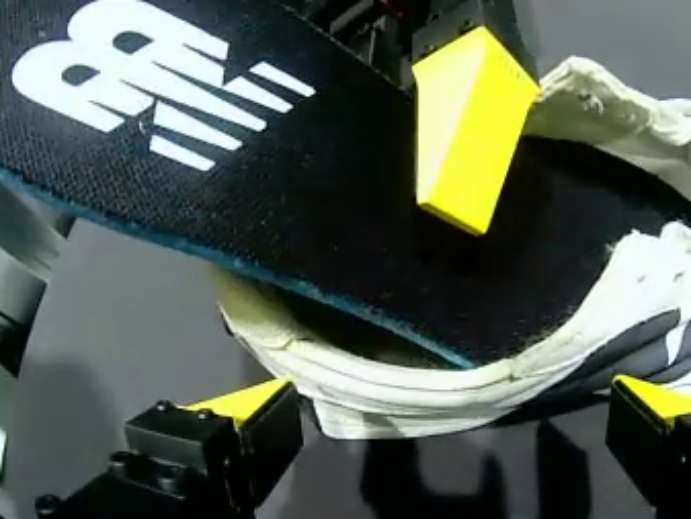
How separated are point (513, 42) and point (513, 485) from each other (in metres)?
0.167

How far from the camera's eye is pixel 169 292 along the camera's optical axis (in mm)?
252

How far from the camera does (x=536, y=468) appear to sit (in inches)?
6.14

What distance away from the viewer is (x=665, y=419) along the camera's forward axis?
6.7cm

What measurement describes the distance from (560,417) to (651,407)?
9.8 centimetres

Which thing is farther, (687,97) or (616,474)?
(687,97)

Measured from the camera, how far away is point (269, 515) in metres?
0.178

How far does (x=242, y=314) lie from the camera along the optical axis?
11.8cm

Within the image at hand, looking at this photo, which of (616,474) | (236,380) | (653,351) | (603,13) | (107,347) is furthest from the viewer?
(603,13)

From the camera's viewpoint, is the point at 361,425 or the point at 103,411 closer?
the point at 361,425

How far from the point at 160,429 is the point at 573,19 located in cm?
37.6

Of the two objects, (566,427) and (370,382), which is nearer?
(370,382)

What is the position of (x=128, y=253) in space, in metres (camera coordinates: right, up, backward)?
(-0.154, 0.002, -0.278)

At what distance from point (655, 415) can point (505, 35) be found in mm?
95

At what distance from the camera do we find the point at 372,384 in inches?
4.60

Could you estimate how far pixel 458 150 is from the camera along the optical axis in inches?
3.37

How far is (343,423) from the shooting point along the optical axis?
0.172 metres

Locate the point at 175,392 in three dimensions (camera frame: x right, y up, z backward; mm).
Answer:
(-97, -73, -220)

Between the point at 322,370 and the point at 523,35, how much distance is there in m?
0.294

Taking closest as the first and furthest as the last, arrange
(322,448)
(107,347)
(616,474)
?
1. (616,474)
2. (322,448)
3. (107,347)

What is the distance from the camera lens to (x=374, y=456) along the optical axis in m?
0.180

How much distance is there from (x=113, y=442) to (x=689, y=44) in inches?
19.83

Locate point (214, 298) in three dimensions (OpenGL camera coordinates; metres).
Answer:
(-0.076, -0.022, -0.241)
